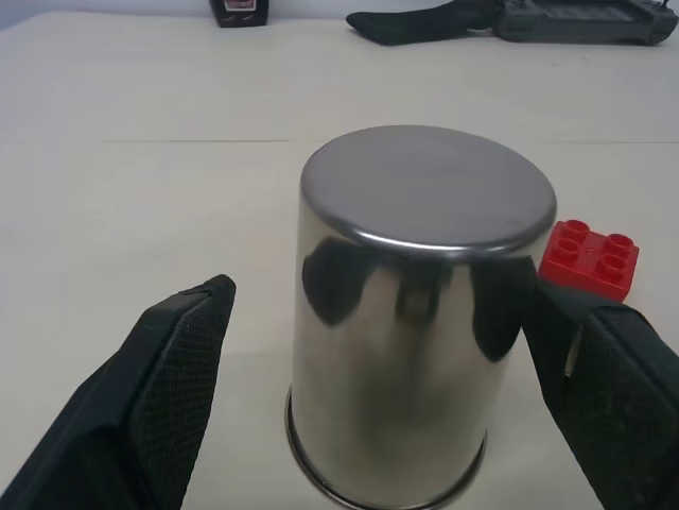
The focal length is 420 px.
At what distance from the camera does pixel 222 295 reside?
93 millimetres

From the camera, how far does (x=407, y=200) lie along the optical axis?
7.9 cm

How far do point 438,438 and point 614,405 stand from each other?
41mm

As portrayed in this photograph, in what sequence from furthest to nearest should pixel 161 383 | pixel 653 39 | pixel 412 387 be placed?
pixel 653 39
pixel 412 387
pixel 161 383

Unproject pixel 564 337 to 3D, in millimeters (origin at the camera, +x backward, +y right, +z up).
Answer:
(-75, 40, -15)

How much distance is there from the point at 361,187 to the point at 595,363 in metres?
0.050

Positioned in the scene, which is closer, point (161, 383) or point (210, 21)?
point (161, 383)

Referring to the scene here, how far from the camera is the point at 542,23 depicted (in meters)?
0.497

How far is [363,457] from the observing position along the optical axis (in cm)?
9.8

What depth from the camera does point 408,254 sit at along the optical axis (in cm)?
6.9

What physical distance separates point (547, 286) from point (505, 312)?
0.041 feet

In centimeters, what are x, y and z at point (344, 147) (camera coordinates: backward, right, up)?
(-9.5, 0.0, 2.4)

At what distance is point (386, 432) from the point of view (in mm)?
92

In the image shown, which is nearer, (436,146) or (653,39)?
(436,146)

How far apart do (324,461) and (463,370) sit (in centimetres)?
4.6

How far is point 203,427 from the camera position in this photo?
0.077 metres

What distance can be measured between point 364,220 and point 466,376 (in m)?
0.040

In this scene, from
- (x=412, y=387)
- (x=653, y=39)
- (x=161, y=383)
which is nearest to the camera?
(x=161, y=383)

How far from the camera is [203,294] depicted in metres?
0.086

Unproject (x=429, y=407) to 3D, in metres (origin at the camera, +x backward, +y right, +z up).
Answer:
(-0.088, 0.018, -0.032)

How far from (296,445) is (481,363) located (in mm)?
57

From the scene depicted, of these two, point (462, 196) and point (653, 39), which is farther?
point (653, 39)

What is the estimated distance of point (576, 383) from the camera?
7.2 cm
